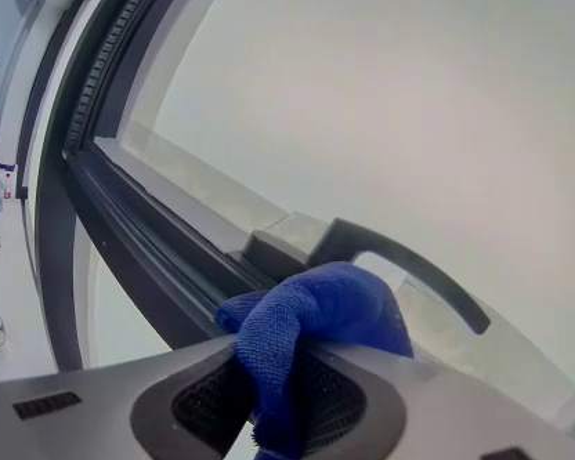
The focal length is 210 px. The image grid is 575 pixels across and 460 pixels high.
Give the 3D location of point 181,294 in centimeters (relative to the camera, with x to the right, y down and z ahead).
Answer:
(-6.9, 4.3, 12.3)

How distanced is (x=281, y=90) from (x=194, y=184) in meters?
0.136

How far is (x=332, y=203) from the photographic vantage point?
0.167m

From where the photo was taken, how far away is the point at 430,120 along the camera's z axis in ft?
0.445

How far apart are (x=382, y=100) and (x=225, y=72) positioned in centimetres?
17.1

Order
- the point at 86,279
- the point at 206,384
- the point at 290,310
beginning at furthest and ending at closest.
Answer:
the point at 86,279 > the point at 290,310 > the point at 206,384

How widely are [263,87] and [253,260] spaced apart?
168 millimetres

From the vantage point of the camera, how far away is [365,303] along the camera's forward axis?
0.105 meters

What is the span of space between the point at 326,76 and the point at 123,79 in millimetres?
310

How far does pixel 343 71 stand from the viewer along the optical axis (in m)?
0.157

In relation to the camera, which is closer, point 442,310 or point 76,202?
point 442,310

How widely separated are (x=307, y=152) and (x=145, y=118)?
265 mm

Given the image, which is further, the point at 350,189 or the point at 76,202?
the point at 76,202

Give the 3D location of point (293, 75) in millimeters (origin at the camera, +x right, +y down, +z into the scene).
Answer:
(8, -146, 173)

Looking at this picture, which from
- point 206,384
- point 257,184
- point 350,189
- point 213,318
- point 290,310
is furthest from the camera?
point 257,184

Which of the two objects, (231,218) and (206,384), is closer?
(206,384)

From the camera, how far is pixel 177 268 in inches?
5.30

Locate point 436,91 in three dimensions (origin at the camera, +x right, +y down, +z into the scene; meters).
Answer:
(0.120, -0.110, 0.132)

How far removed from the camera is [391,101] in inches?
5.72

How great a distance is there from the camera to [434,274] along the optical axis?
11.4cm

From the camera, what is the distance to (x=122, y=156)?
234 mm

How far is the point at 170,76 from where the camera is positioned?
234mm

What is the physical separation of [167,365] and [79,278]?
0.516 metres
